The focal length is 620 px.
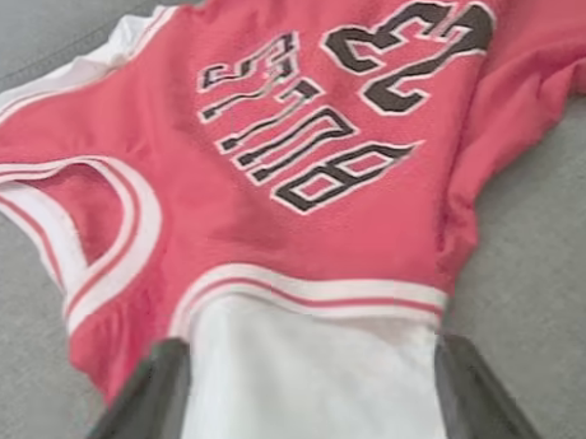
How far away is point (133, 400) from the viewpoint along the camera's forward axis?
85mm

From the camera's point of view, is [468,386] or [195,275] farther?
[195,275]

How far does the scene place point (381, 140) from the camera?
30.9cm

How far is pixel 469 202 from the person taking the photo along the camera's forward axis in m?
0.261

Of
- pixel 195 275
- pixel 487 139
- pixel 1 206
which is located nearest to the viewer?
pixel 195 275

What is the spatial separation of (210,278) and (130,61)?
10.23 inches

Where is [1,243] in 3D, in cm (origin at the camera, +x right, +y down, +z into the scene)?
(-14.8, 1.3, 32.1)

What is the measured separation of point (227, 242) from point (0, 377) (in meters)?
0.111

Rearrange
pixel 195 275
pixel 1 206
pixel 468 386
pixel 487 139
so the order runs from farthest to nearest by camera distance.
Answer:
pixel 1 206
pixel 487 139
pixel 195 275
pixel 468 386

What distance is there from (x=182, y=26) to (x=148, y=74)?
0.193 feet

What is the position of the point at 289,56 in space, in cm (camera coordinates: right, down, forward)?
(-0.1, -9.1, 37.0)

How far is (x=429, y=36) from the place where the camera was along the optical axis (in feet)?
1.168

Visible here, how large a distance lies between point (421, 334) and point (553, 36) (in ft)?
0.635

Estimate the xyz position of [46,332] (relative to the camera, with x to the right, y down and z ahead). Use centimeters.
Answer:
(-10.6, 4.9, 26.7)

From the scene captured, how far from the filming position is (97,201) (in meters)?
0.319

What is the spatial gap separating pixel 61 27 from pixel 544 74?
0.475 m

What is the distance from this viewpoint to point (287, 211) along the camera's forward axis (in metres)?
0.286

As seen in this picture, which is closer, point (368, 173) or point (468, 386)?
point (468, 386)

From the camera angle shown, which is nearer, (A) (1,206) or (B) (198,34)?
(A) (1,206)

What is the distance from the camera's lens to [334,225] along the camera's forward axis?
0.272 meters

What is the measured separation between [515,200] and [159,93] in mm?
203

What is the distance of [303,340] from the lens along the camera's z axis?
205 millimetres

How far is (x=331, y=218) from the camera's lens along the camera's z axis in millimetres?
277
